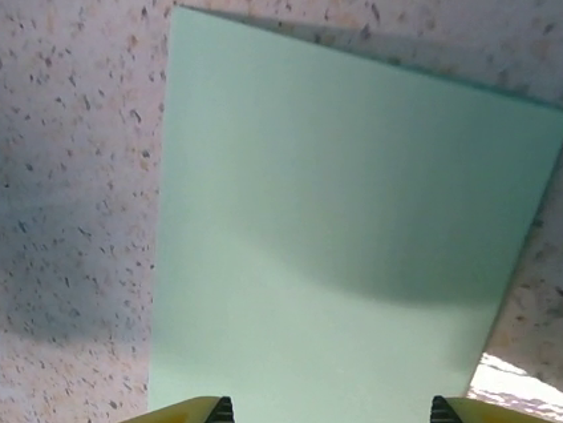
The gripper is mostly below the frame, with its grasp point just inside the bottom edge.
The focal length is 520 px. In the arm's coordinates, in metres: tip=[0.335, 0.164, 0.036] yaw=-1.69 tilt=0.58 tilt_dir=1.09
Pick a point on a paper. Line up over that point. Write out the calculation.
Paper: pixel (349, 264)
Going straight down, the gripper lands at: (399, 354)
Offset right in the picture ≈ -0.012 m
Offset up in the picture ≈ 0.020 m
Picture right, in the arm's axes = (cos(yaw), sin(yaw)) = (cos(-1.69), sin(-1.69)) = (-0.119, -0.993)
Picture up, in the arm's axes = (-sin(yaw), cos(yaw)) = (0.993, -0.119)
Move = offset right · picture right + offset up · picture up = -0.012 · (-0.119, -0.993) + 0.020 · (0.993, -0.119) = (0.021, 0.010) m
Goal = tip + move = (0.335, 0.164) + (0.021, 0.010) = (0.356, 0.174) m
Length of the move = √(0.021² + 0.010²) = 0.023 m
Lined up before the move (within 0.02 m)? 0.023 ≥ 0.02, so no
